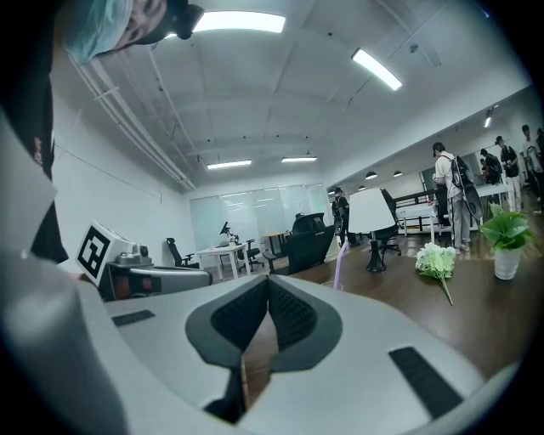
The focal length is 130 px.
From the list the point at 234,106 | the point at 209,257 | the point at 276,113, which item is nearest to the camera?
the point at 234,106

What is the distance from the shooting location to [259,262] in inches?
137.89

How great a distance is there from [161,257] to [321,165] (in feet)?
20.89

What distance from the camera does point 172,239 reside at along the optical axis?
9.079 feet

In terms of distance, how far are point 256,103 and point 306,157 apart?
2162mm

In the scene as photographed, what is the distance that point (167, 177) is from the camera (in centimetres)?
318.7

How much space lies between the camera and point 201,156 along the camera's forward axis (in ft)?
12.08

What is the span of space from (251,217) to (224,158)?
2302 mm

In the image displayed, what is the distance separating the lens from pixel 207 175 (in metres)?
4.36

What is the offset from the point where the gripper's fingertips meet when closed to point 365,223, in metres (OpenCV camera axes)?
(0.397, -0.021, 0.355)

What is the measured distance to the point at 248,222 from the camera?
4435mm

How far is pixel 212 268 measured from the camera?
3.57 meters

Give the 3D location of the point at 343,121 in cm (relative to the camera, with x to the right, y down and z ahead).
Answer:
(226.8, -295.4, 318.6)

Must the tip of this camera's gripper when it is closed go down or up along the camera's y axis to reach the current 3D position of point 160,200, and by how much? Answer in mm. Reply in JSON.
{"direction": "up", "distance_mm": 421}

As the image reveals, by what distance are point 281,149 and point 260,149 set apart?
78.4cm

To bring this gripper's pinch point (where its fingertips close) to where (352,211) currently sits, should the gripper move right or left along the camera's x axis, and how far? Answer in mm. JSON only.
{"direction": "right", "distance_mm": 384}

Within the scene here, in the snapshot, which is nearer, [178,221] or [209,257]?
[178,221]

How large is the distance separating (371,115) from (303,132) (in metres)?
2.15

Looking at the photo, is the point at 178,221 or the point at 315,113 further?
the point at 178,221

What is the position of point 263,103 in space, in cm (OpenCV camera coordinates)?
(-17.5, -264.1, 246.5)

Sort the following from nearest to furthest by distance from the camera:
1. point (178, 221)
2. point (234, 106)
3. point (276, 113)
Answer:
point (234, 106) → point (276, 113) → point (178, 221)

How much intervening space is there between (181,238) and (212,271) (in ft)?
4.63

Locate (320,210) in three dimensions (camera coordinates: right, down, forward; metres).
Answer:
(1.985, -0.203, 5.061)

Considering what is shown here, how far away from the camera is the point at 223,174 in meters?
4.49

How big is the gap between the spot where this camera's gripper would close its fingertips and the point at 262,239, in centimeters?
440.8

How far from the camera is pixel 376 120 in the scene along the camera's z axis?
2441 mm
